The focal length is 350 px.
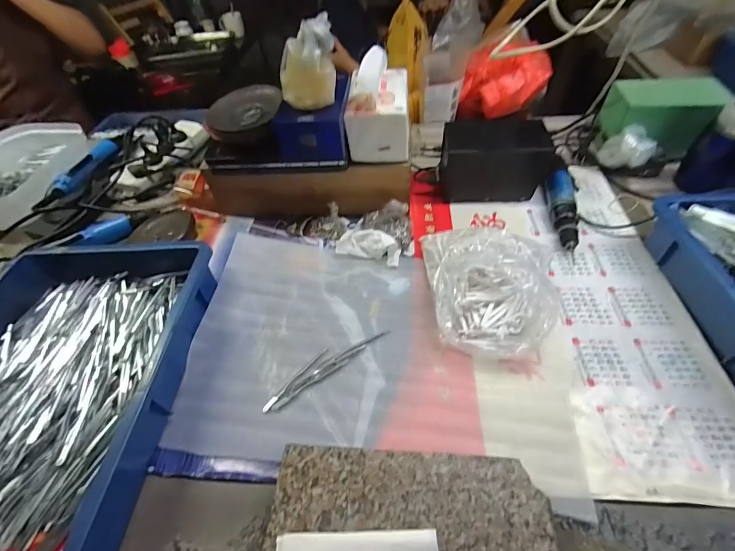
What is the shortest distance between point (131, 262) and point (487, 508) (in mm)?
553

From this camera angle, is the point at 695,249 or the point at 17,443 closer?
the point at 17,443

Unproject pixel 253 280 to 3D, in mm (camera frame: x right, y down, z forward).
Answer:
(-170, 7, 520)

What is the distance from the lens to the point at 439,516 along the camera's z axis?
303 mm

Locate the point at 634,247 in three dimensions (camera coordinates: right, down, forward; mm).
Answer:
(404, -43, 527)

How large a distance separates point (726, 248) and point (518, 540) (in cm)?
42.2

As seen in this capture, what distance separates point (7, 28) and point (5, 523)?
126.3 cm

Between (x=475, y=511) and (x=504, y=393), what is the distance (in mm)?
133

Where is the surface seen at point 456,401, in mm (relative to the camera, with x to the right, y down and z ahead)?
(101, 143, 397)

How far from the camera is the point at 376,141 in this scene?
51.1 centimetres

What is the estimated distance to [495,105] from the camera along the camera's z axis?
74.8 cm

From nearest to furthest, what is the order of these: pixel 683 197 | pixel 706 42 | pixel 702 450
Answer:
pixel 702 450
pixel 683 197
pixel 706 42

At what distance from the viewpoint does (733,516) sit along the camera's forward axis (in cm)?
31.2

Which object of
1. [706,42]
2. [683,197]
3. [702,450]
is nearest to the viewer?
[702,450]

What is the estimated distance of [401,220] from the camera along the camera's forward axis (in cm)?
56.5

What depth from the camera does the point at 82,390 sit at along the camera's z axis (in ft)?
1.34

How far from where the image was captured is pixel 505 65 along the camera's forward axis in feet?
2.41

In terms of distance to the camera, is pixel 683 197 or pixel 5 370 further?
pixel 683 197

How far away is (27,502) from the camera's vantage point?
13.81 inches

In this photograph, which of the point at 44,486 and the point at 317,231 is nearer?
the point at 44,486

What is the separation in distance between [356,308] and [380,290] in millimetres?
45

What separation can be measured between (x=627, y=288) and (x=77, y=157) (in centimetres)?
103.0

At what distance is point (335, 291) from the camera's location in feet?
1.69
